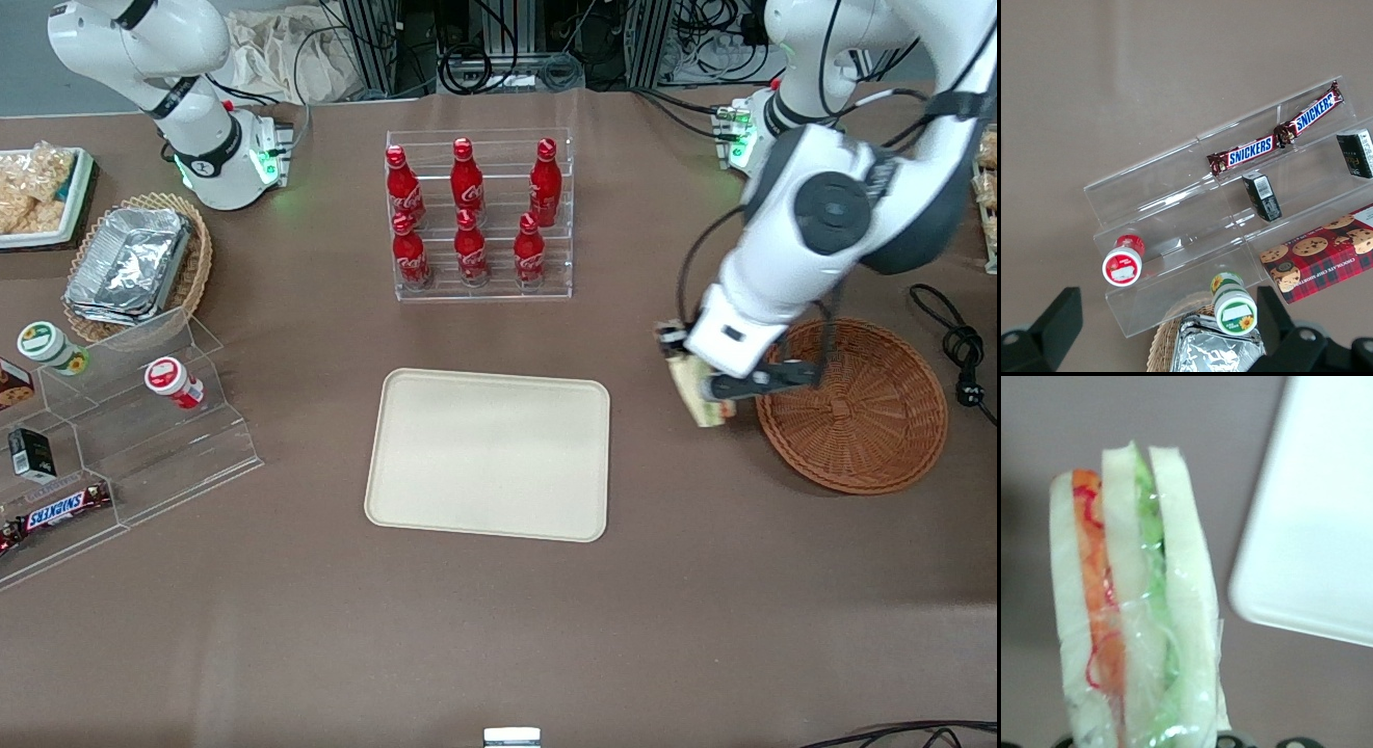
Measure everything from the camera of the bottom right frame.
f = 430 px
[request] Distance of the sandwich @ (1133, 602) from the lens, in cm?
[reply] 11.1
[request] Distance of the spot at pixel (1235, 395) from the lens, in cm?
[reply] 36.0
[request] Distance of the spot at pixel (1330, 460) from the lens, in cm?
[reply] 37.4
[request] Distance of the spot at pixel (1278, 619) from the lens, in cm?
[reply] 41.1
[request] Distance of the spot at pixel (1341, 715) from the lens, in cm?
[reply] 44.4
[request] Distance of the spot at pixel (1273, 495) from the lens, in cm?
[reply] 38.0
